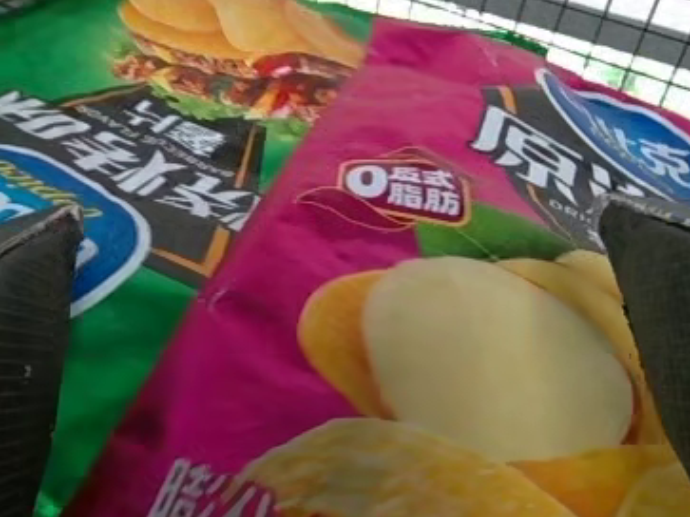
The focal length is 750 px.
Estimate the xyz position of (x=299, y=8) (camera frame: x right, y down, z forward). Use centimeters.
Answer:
(-1.3, -7.3, 21.4)

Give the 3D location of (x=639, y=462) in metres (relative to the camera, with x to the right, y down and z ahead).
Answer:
(0.039, 0.027, 0.108)

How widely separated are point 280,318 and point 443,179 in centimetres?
5.2

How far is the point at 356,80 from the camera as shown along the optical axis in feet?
0.592

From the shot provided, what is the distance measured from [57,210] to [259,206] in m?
0.044

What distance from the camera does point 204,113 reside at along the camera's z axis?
0.156 m

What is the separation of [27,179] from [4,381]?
0.060 m

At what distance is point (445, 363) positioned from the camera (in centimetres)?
11.0

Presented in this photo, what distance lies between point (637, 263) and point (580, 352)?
23 millimetres

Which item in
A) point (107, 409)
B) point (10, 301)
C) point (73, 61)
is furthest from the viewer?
point (73, 61)

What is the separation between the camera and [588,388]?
11.5cm

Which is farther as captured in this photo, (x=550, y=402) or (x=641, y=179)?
(x=641, y=179)

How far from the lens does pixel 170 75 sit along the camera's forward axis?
167 mm

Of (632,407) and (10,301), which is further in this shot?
(632,407)

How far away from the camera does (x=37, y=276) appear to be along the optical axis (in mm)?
82

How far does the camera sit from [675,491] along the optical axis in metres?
0.106

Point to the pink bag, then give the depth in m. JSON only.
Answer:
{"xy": [457, 375], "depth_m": 0.110}

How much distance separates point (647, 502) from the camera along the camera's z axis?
0.341ft
